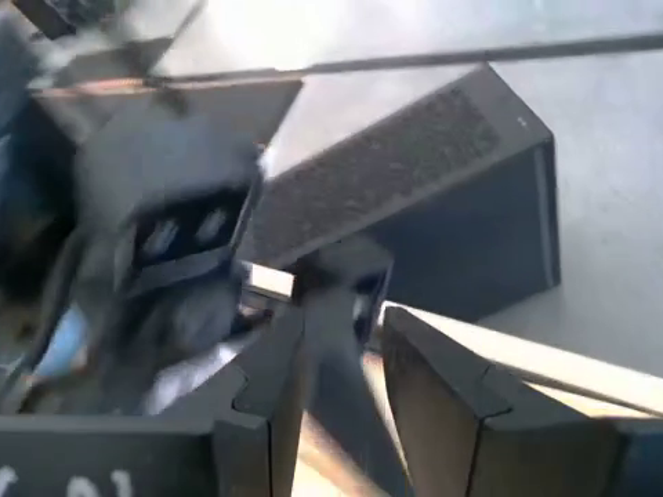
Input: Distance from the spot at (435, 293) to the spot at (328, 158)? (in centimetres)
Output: Around 39 centimetres, point to point.
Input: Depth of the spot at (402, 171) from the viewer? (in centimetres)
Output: Looks like 83 centimetres.
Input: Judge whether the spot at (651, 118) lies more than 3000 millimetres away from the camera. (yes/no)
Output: No
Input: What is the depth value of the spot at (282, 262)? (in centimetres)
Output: That's 83 centimetres.
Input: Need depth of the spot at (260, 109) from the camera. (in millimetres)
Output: It's roughly 2193 millimetres from the lens.
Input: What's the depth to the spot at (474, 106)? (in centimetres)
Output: It's about 85 centimetres away.
